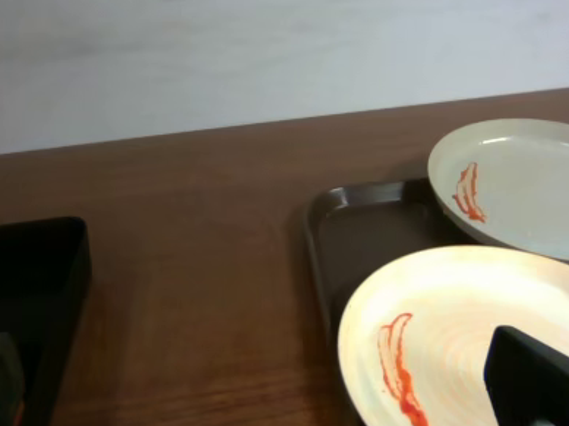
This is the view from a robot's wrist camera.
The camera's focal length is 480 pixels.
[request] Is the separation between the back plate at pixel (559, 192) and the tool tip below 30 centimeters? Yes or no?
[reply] No
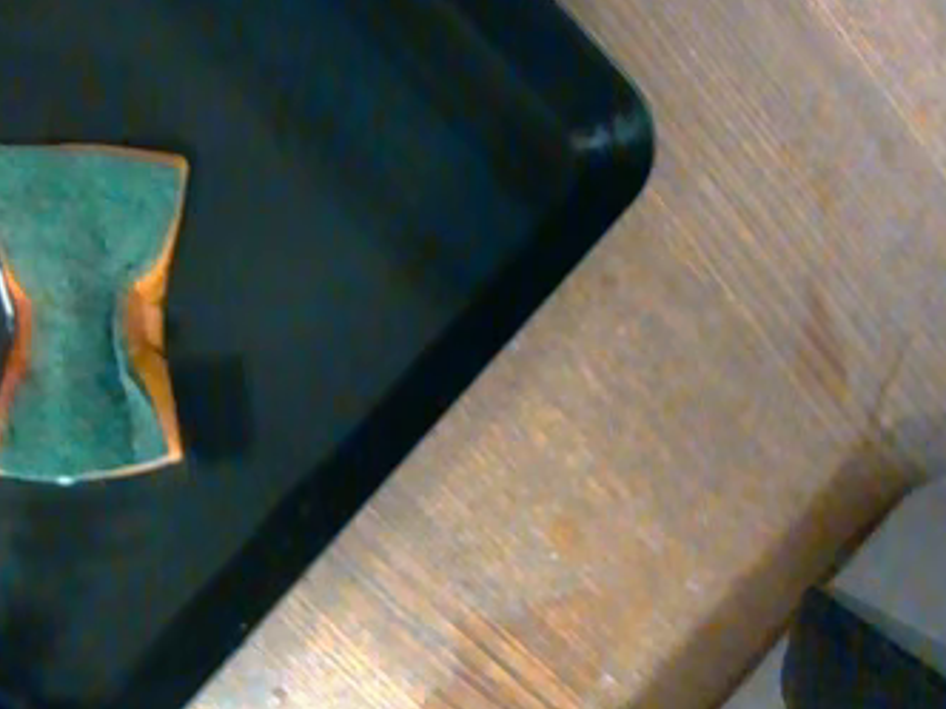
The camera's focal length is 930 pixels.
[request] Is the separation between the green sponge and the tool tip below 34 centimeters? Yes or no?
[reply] Yes
